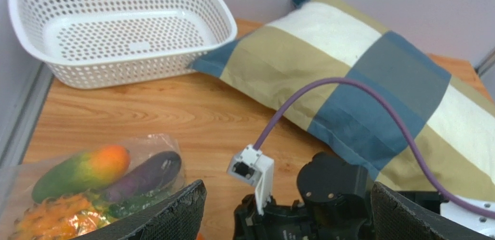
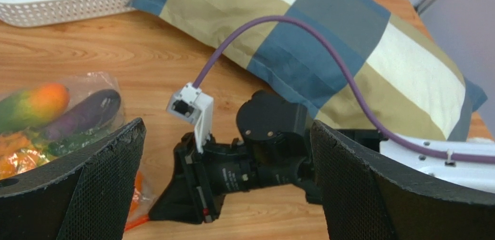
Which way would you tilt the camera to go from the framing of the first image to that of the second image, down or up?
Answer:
down
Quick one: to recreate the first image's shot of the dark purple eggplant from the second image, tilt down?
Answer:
no
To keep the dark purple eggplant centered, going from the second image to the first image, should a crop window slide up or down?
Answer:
down
